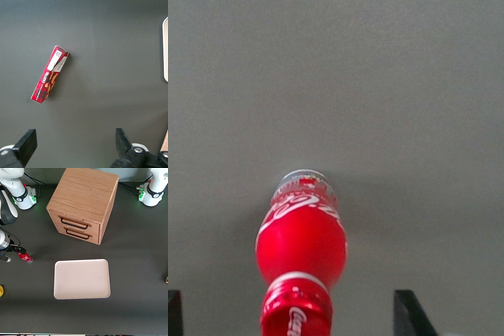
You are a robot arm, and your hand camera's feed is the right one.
[INFO] the bottle at pixel (301, 252) depth along approach from the gripper tips: 0.027 metres
[INFO] lateral gap from the jaws to the bottle at pixel (301, 252): 0.007 metres to the right
